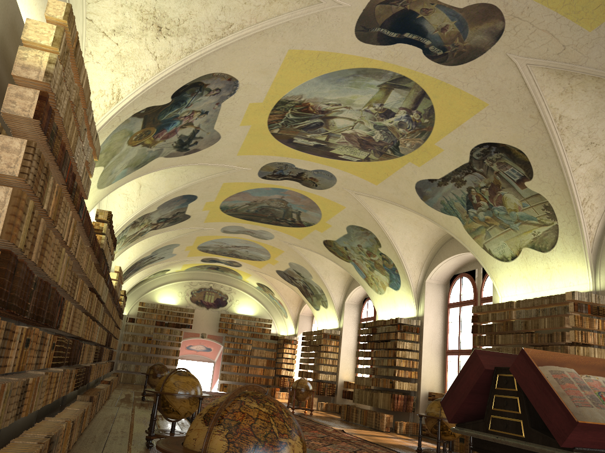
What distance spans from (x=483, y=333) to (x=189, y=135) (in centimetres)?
900

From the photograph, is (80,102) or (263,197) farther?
(263,197)

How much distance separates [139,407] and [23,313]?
12382 mm

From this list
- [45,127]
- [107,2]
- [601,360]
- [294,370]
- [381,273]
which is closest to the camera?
[601,360]

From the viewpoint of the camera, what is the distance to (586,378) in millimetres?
4375

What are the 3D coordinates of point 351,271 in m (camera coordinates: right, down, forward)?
(2.11, 1.46, 22.35)

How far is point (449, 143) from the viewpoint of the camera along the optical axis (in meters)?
12.3

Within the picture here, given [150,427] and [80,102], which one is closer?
[80,102]

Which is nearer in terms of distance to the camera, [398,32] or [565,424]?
[565,424]

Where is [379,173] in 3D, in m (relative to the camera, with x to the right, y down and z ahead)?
(2.18, -1.81, 14.80)

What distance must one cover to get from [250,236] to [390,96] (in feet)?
46.6

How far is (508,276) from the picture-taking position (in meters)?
14.1

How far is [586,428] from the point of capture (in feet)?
12.7

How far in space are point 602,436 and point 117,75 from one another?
8.25 m

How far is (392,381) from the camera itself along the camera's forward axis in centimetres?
1800

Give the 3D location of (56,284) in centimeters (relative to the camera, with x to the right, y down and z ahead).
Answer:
(-339, 65, 722)

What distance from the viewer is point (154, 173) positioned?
15284 mm

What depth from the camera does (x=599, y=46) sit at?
8.37 m

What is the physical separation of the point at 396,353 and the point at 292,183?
22.3 feet

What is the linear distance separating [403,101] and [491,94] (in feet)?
6.08

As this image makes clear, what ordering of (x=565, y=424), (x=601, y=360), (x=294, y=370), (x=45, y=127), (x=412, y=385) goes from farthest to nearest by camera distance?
(x=294, y=370), (x=412, y=385), (x=45, y=127), (x=601, y=360), (x=565, y=424)

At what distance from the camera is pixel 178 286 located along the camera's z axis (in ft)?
111

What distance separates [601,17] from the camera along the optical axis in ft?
26.0
